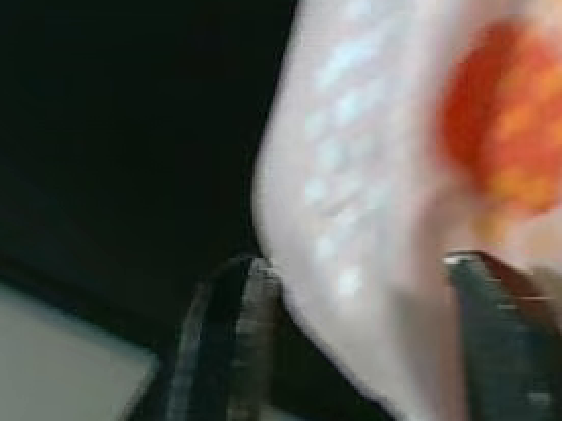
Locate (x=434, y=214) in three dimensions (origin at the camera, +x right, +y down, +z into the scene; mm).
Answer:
(24, 1, 126)

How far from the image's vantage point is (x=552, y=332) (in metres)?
0.09

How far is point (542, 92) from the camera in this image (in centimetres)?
12.2

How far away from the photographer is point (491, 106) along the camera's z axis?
129 mm

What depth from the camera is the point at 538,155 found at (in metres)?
0.12

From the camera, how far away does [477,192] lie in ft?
0.42

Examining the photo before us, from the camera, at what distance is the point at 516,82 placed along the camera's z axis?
12.7 cm

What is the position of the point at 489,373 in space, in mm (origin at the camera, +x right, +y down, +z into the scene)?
(22, 17, 88)

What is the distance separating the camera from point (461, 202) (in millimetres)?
127

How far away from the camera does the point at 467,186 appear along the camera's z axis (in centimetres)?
12.7

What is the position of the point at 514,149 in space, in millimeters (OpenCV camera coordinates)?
(35, -9, 124)

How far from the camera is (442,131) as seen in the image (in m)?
0.13
